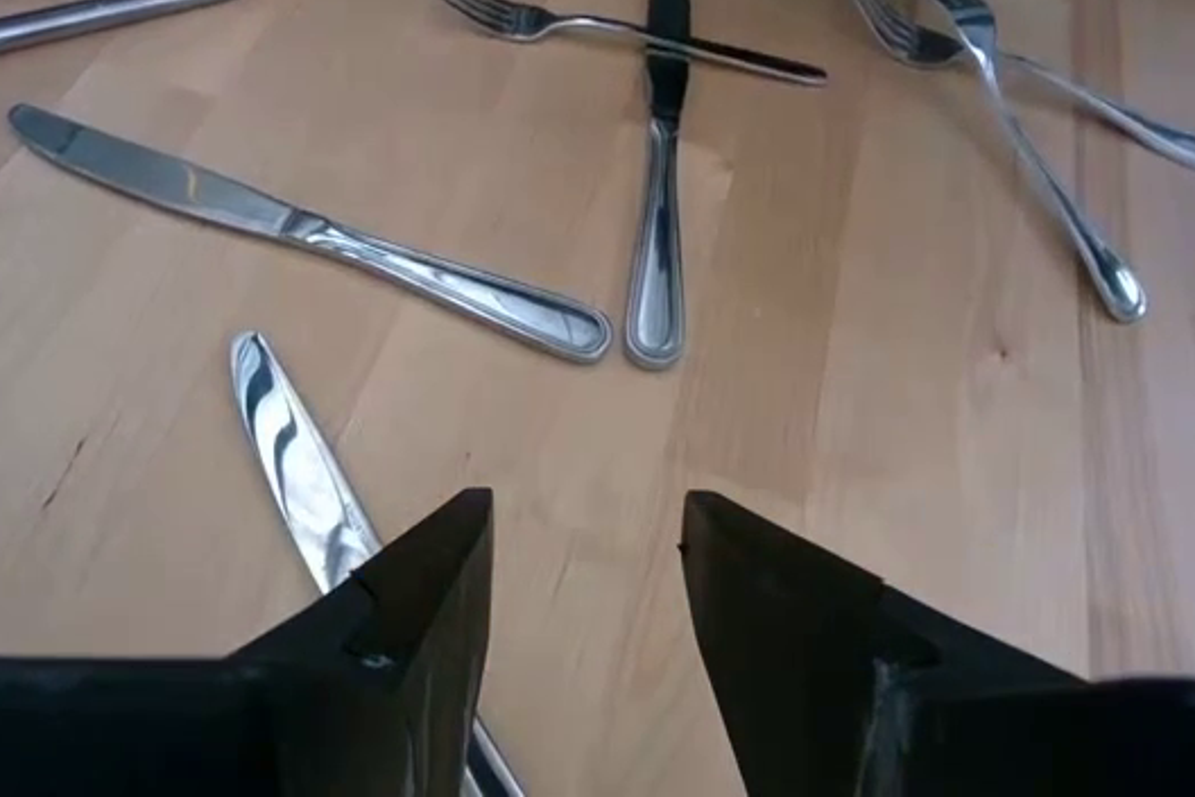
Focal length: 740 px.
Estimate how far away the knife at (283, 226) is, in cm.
24.8
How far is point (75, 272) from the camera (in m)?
0.23
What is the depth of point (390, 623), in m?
0.07
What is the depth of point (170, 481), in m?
0.20
